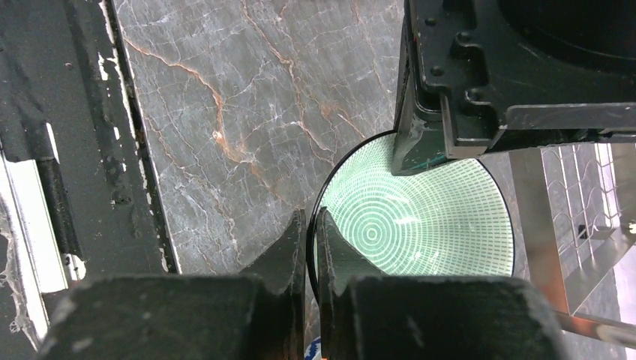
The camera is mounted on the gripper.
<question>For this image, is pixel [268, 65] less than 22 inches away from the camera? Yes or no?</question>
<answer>Yes.</answer>
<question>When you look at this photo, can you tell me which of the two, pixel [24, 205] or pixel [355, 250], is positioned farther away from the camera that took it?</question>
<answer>pixel [24, 205]</answer>
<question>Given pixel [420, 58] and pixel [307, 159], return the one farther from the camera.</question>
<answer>pixel [307, 159]</answer>
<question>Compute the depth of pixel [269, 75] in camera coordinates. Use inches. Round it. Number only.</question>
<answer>9</answer>
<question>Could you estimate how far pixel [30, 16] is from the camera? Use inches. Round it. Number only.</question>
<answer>7</answer>
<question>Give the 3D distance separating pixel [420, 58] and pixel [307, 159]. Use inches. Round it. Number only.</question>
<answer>6</answer>
